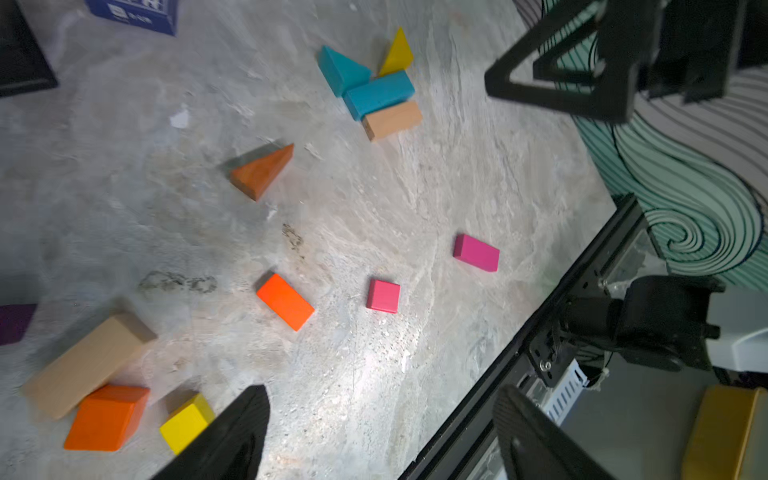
Is the pink block seen at (x=473, y=252) or the beige block seen at (x=81, y=371) located closer to the gripper's fingertips? beige block
Answer right or left: which side of the teal block seen at (x=345, y=74) is the gripper on in the image? right
In camera depth, does carrying the teal block seen at (x=345, y=74) to the beige block seen at (x=81, y=371) take it farther from the lens or closer to the lens? closer
